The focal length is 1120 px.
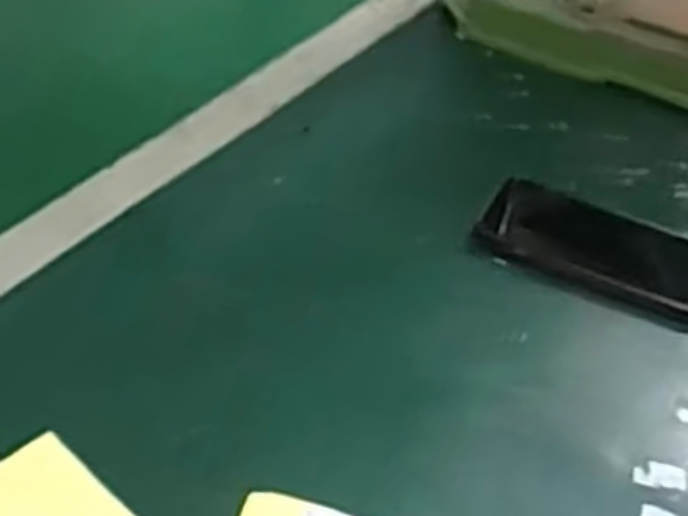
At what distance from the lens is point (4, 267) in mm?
627

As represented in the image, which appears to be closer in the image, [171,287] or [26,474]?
[26,474]

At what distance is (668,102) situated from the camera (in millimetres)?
861

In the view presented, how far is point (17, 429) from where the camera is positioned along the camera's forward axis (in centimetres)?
53.9

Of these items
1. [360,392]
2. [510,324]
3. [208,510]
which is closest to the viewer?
[208,510]

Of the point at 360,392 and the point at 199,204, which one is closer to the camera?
the point at 360,392

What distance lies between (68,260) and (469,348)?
230 mm

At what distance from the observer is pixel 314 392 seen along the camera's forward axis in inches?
22.84

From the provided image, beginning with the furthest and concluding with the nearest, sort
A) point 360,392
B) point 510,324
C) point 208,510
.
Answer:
point 510,324
point 360,392
point 208,510

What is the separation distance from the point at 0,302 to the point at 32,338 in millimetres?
37

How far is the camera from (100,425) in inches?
21.51

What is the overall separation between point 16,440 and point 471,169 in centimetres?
36.5

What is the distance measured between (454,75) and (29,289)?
392 millimetres

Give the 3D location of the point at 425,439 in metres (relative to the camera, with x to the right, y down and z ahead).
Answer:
(0.041, 0.091, 0.566)

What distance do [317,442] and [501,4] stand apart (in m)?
0.47

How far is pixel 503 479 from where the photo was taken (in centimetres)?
55.0

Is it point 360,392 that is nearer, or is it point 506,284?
point 360,392

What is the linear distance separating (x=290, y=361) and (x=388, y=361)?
0.174 feet

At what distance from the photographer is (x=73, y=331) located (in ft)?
1.91

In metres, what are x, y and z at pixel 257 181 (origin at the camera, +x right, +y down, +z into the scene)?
(-0.055, -0.049, 0.714)

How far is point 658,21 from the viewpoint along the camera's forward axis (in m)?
0.87

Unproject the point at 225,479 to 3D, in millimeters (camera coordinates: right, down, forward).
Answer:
(-56, 104, 531)

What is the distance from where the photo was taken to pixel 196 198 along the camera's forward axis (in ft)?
2.25
